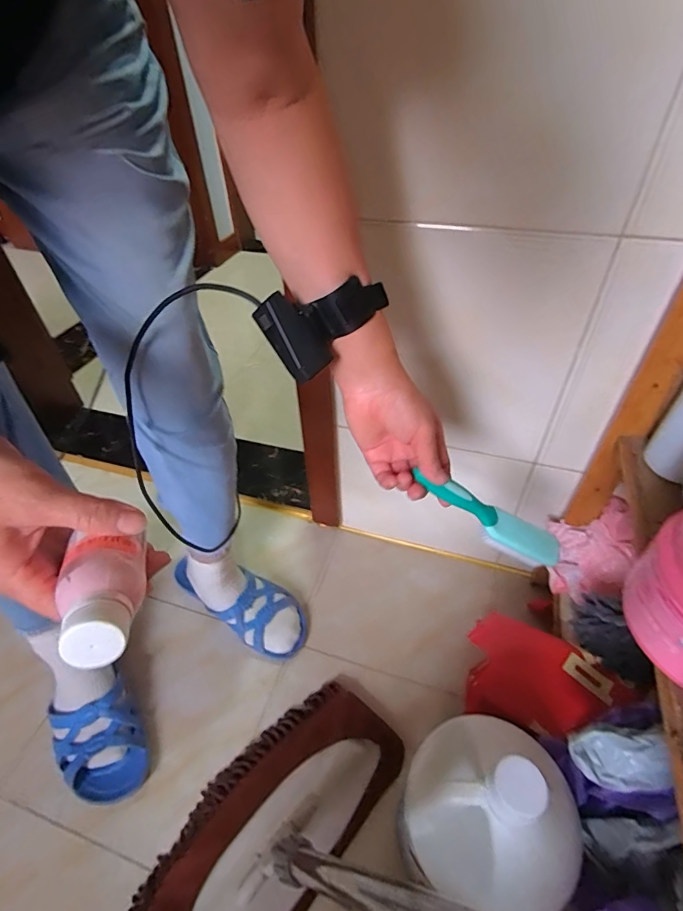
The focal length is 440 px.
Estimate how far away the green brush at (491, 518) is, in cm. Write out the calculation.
Edge pixels: (414, 477), (560, 556)
True span parallel to the image plane ≈ 16.8 cm
Apparent span = √((560 − 414)² + (556 − 477)²) = 166 px
Depth = focal length × true span ÷ apparent span = 440 × 16.8 ÷ 166 = 44.5 cm
